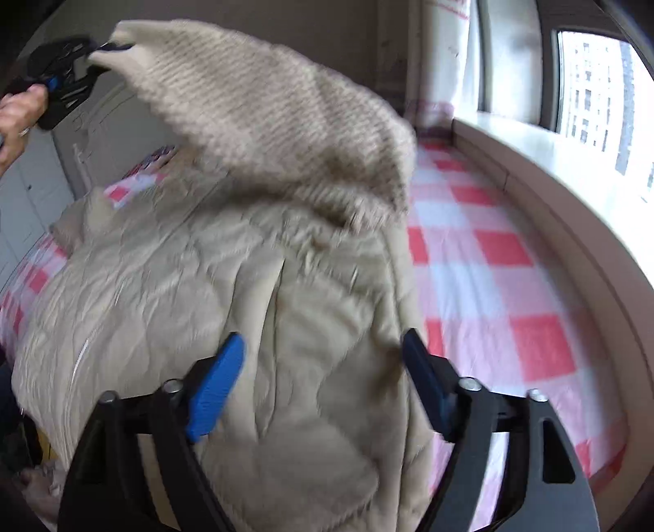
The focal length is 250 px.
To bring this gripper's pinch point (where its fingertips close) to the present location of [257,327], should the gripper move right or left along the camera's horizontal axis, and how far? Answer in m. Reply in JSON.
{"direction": "left", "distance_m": 0.045}

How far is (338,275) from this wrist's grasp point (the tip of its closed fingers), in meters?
0.053

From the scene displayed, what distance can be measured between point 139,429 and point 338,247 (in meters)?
0.168

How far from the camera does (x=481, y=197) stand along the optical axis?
0.274 m

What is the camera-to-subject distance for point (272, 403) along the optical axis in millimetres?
116

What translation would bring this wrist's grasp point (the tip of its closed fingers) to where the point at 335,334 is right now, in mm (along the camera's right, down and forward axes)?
(3, -1, 9)

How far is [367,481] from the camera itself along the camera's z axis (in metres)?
0.082

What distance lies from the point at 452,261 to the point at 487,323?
6.6 centimetres

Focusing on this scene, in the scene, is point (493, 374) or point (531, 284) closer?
point (493, 374)

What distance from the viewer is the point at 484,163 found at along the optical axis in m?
0.353

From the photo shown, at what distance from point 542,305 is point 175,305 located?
0.297 m

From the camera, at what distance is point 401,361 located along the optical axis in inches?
4.67

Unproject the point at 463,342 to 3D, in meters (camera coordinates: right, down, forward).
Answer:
(0.086, 0.045, 0.141)

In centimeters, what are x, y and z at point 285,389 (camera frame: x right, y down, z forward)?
(-2.2, 6.1, 12.1)

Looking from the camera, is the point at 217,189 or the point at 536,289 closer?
the point at 536,289

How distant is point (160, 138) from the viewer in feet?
3.650

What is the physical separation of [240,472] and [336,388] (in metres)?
0.067

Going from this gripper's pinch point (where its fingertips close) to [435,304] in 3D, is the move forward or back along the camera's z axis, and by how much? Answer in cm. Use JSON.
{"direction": "forward", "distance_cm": 3.7}

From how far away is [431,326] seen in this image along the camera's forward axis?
0.154 metres

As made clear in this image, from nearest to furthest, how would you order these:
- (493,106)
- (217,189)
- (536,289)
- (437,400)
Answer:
1. (437,400)
2. (536,289)
3. (217,189)
4. (493,106)

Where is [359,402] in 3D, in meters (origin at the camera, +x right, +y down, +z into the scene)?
(0.015, 0.063, 0.110)

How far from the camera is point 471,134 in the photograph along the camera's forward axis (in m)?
0.376

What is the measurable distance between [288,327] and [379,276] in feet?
0.215

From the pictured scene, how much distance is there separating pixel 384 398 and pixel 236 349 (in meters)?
0.072

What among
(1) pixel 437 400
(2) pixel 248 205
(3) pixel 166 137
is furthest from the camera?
(3) pixel 166 137

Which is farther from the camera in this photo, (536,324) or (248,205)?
(248,205)

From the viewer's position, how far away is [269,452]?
97 mm
